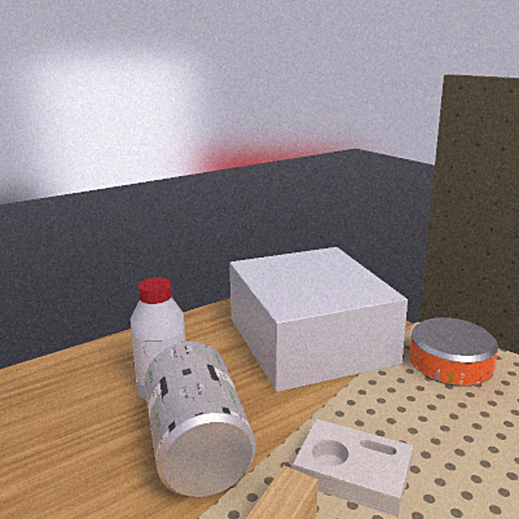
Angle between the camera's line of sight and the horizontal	22 degrees
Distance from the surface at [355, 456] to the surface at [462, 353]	171 mm
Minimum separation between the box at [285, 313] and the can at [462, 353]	9 mm
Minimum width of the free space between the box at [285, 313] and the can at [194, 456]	51 mm
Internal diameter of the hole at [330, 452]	29 mm
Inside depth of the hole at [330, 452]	15 mm
